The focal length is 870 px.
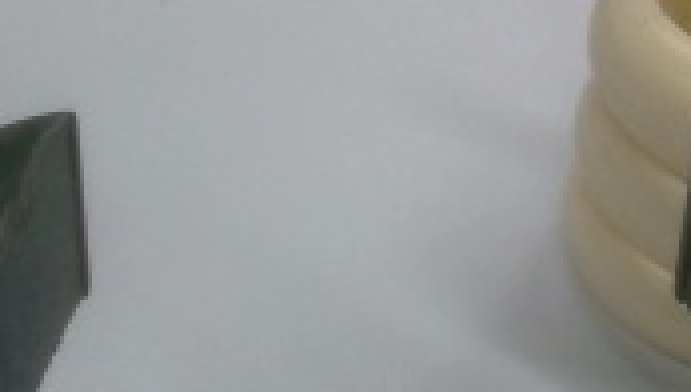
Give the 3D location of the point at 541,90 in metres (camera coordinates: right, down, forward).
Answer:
(0.078, -0.043, 0.350)

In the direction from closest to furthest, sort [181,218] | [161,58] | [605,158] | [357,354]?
[605,158] → [357,354] → [181,218] → [161,58]

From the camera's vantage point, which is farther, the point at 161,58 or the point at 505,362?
the point at 161,58

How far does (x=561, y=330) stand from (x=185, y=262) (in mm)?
122

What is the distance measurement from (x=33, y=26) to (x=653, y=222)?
0.958ft

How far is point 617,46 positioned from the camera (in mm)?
220

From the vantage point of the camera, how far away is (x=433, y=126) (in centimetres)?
33.7

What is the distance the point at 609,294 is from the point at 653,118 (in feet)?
0.218

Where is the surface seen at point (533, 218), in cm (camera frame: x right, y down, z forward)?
(6.4, 0.7, 30.3)

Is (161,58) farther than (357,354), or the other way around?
(161,58)

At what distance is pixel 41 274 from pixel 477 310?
0.673 feet

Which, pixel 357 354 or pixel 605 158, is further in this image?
pixel 357 354

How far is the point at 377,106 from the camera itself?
34.8 cm

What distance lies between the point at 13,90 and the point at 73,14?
0.192ft

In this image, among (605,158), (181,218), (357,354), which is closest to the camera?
(605,158)

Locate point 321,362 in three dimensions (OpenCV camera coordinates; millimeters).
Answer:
(-7, 49, 266)

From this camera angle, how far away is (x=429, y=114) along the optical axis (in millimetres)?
342

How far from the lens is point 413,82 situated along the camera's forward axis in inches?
14.08

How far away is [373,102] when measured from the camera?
34.9 centimetres

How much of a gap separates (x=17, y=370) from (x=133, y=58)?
313 mm

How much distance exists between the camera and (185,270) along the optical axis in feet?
0.957

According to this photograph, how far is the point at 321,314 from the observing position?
0.277m

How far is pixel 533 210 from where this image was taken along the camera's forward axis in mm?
306
